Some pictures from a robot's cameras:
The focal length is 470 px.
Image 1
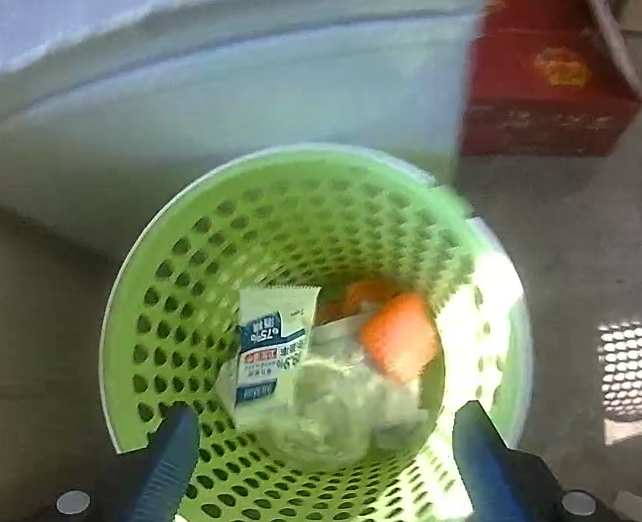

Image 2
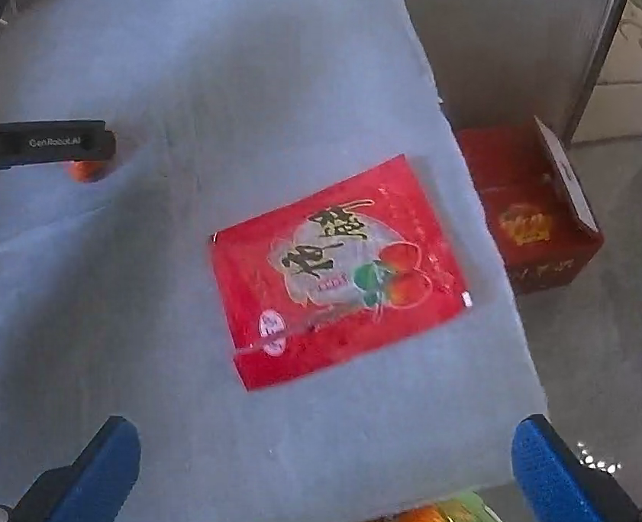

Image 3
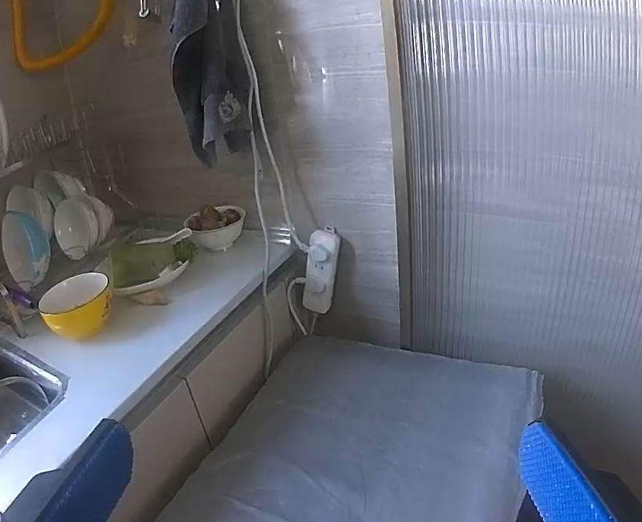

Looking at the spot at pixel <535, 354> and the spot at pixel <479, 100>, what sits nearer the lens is the spot at pixel <479, 100>.
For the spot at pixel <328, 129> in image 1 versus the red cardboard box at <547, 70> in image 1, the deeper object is the red cardboard box at <547, 70> in image 1.
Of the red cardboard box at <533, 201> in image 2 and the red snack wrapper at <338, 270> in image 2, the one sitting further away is the red cardboard box.
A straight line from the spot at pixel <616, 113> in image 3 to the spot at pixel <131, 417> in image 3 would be 76.6 centimeters long.
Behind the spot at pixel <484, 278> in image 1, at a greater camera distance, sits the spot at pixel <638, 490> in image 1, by 36.2 centimeters.
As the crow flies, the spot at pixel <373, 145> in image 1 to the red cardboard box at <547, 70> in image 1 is 55.4 centimeters.
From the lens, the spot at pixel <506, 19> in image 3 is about 54.3 centimeters away.
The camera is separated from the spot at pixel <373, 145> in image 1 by 30.1 centimeters.
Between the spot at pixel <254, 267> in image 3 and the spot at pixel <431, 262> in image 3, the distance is 30.0 centimeters.
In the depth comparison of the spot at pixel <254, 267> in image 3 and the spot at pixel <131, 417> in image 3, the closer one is the spot at pixel <131, 417> in image 3.
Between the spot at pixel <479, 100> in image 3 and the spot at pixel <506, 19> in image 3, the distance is 12.7 centimeters.
